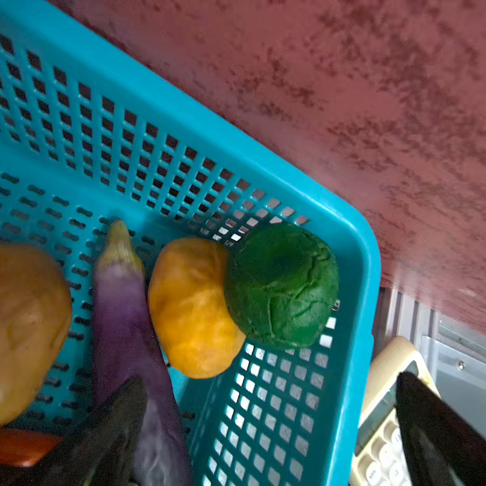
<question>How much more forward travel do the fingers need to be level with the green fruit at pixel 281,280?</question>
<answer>5.0 centimetres</answer>
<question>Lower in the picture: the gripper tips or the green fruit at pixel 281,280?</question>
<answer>the gripper tips</answer>
